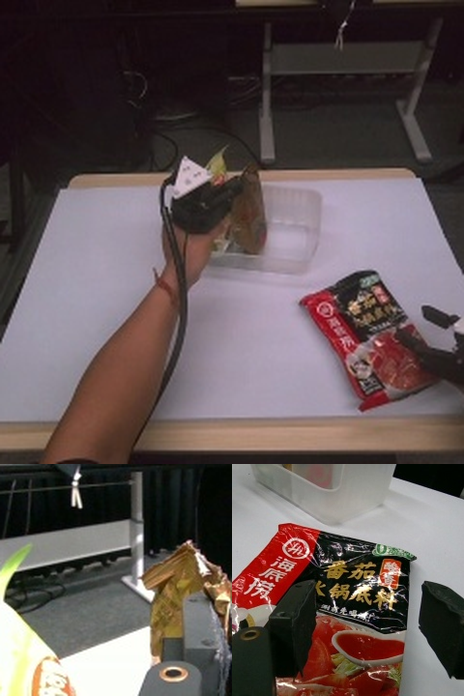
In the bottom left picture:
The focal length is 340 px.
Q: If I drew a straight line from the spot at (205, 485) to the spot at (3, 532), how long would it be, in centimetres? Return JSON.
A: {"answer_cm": 96.2}
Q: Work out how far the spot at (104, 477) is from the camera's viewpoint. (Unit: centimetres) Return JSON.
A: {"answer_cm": 179.8}
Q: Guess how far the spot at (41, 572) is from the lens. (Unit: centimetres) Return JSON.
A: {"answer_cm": 207.5}
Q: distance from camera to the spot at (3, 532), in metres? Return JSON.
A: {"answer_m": 1.743}
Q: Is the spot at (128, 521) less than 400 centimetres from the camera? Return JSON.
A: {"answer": true}
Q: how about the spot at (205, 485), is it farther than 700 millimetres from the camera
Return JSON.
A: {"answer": true}
